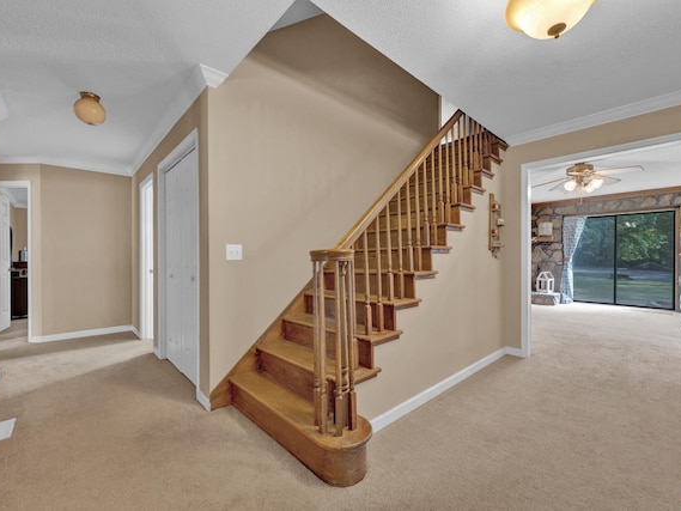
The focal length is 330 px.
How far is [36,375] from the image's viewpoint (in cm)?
308

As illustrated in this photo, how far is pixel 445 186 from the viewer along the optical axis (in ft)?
10.3

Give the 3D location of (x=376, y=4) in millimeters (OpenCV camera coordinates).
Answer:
(183, -1265, 1650)

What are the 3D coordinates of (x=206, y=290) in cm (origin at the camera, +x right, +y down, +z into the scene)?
(-92, 24, 231)

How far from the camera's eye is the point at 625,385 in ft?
8.58

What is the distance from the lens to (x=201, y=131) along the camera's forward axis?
2362mm

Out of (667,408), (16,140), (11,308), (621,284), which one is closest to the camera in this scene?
(667,408)

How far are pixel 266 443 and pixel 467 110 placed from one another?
301cm

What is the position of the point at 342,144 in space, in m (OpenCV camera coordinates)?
(0.03, -1.06, 3.15)

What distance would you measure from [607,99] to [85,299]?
6187 millimetres

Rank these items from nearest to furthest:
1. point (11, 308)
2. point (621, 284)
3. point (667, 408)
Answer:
point (667, 408), point (11, 308), point (621, 284)

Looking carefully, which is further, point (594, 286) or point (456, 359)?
point (594, 286)

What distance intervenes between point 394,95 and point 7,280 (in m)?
6.36

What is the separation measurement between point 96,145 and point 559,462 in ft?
16.4

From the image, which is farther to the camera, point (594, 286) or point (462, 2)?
point (594, 286)

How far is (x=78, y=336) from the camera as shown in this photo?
4472 millimetres

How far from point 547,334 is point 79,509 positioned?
4921 millimetres

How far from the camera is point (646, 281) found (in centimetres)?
665

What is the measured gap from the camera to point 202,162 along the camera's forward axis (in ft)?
7.67

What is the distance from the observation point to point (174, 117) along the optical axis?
287cm

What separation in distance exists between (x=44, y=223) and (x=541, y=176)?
7173mm

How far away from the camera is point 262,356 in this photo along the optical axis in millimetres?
2478

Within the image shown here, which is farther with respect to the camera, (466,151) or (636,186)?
(636,186)
